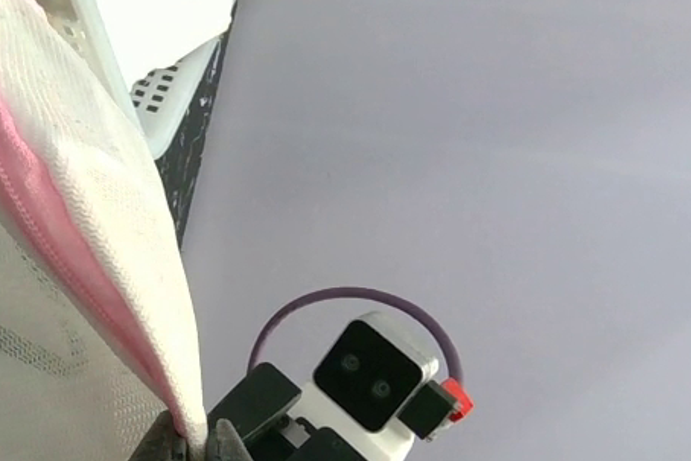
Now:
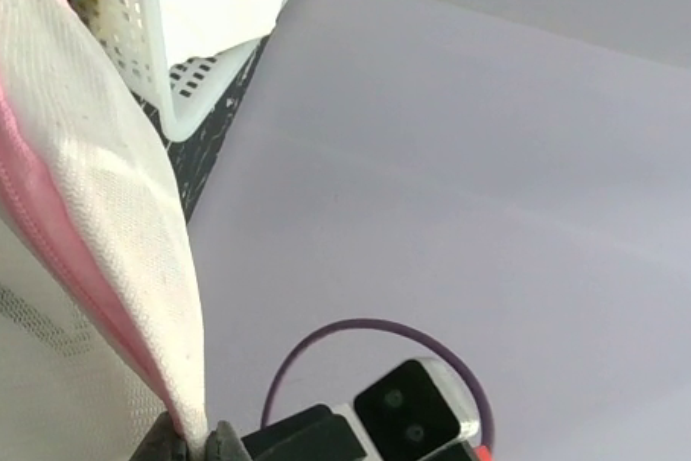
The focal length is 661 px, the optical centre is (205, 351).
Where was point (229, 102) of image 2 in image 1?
[202, 101]
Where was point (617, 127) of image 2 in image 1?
[603, 49]
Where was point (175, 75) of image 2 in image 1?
[139, 91]
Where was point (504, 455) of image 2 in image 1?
[547, 407]
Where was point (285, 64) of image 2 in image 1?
[252, 52]
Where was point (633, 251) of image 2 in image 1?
[644, 174]
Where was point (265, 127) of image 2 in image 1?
[243, 118]
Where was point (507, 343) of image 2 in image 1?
[529, 292]
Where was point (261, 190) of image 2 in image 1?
[250, 184]
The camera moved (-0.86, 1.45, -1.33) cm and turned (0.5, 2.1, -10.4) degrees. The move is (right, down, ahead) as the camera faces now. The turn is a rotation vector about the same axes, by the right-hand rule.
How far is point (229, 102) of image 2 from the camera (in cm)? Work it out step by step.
Same point in image 1: (202, 101)
Lens distortion: small
Corrected for the turn = (202, 101) rotated by (-0.5, -2.1, 10.4) degrees = (222, 109)
Shift in x = 222 − 229 = -7 px, too small to triangulate
Depth by eye ≈ 80.7 cm
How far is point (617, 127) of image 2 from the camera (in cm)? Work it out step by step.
Same point in image 1: (603, 49)
Lens distortion: small
Corrected for the turn = (603, 49) rotated by (-0.5, -2.1, 10.4) degrees = (615, 135)
Shift in y = 135 − 127 = 8 px, too small to triangulate
Depth by eye ≈ 78.6 cm
